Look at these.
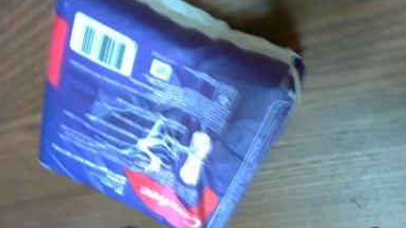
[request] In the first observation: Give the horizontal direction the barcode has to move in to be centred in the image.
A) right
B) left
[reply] A)
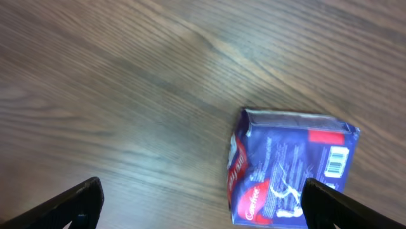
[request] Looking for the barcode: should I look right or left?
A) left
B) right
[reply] B)
